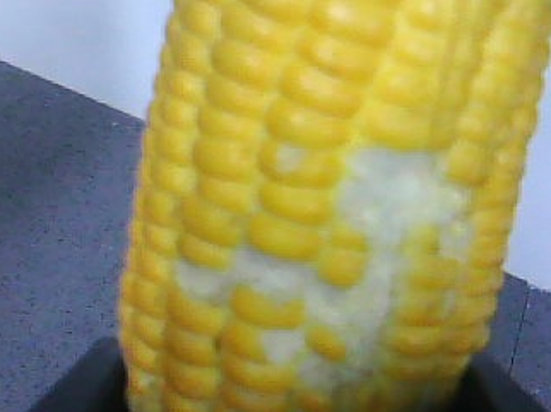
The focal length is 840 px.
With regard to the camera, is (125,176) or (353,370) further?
(125,176)

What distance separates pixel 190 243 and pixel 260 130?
0.015 meters

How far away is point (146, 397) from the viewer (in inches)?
4.04

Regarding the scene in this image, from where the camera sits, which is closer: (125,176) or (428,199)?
(428,199)

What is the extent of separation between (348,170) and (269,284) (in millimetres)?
15

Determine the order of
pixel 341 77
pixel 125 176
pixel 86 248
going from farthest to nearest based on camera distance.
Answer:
pixel 125 176 → pixel 86 248 → pixel 341 77

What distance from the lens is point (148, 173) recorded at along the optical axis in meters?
0.098

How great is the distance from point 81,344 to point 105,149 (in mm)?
164

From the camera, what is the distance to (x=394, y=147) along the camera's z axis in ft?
0.288

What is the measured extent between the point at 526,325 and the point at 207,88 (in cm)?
52.7

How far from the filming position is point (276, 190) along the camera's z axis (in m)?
0.089

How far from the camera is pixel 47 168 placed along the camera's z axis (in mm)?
588

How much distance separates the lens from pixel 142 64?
602mm

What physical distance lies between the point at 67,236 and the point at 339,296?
0.481 meters

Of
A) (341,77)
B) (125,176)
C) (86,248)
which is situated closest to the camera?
(341,77)

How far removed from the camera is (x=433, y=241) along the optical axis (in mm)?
92

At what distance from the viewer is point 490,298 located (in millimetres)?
103

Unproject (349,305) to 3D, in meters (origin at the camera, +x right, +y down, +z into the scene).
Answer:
(0.008, 0.011, 0.092)

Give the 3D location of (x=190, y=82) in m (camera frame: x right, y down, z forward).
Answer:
(-0.009, -0.013, 0.091)

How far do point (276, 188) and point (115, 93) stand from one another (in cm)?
55.9

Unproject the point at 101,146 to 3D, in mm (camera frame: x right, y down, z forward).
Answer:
(-125, -43, 611)

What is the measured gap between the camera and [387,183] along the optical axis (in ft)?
0.292
